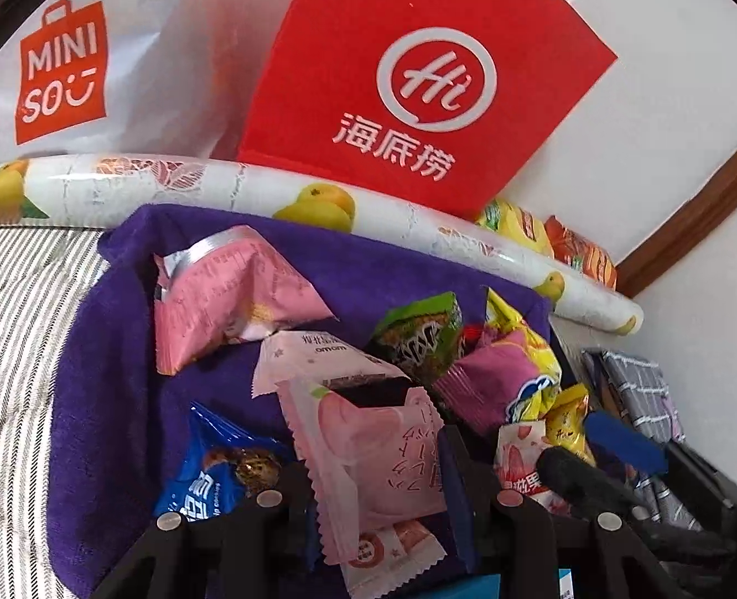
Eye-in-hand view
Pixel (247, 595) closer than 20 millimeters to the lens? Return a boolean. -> False
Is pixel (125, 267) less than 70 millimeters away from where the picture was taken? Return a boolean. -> False
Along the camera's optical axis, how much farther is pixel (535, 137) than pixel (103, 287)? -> 121 millimeters.
